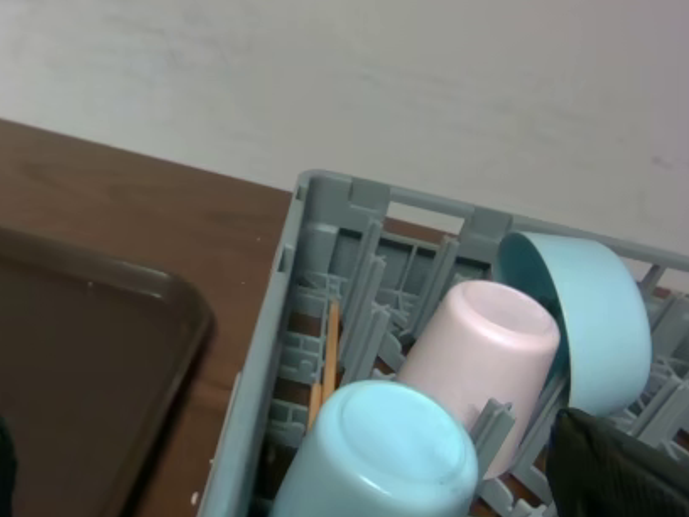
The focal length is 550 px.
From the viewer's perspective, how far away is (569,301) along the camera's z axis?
29.0 cm

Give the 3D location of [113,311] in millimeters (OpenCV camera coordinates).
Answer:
(-161, 37, 365)

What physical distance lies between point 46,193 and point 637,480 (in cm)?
51.8

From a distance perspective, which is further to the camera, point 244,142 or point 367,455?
point 244,142

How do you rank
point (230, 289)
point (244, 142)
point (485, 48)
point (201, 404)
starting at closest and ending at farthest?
point (201, 404) → point (230, 289) → point (485, 48) → point (244, 142)

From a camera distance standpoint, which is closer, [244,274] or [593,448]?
[593,448]

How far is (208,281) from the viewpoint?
429 millimetres

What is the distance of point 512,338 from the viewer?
0.266 meters

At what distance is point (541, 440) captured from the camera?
1.035ft

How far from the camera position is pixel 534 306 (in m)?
0.293

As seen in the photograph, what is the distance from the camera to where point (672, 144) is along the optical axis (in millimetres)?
575

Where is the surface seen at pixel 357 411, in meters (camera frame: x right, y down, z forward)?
(0.004, 0.054, 0.197)

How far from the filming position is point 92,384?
30.5 cm

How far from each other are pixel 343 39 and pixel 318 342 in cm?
32.1

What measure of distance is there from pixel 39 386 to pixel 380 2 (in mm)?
446

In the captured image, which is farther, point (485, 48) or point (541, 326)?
point (485, 48)

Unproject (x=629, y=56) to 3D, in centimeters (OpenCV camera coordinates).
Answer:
(25.8, -18.5, 54.2)

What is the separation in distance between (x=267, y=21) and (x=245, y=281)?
27.3cm

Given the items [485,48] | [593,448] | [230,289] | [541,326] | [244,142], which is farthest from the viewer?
[244,142]

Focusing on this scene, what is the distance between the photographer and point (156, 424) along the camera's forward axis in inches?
11.42

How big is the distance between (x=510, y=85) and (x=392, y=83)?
0.112 metres

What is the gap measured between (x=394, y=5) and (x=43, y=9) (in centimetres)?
36.6

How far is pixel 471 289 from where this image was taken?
294 mm
